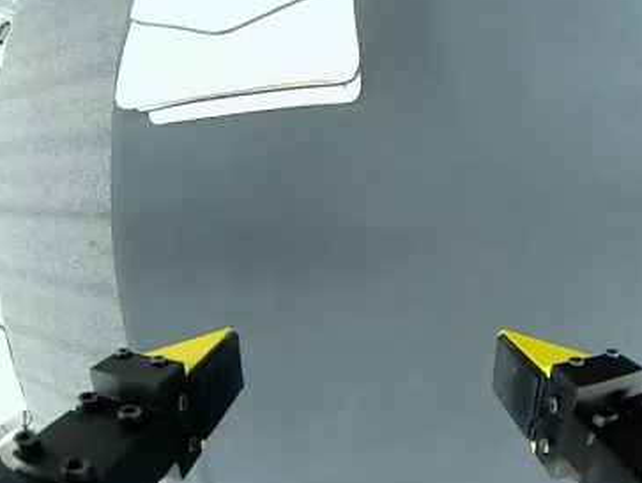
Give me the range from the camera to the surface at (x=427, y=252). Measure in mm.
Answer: 313
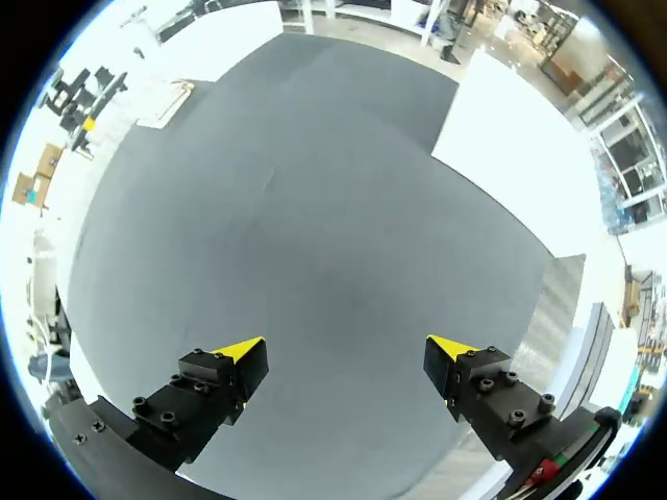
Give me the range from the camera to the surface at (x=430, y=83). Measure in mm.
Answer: 377
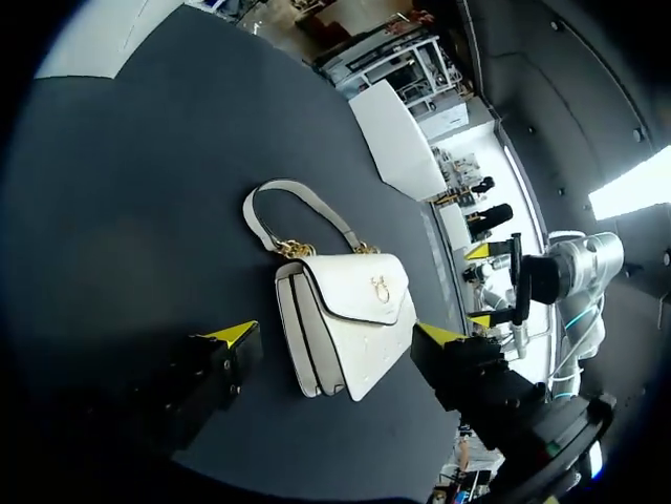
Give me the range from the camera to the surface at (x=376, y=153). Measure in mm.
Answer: 567
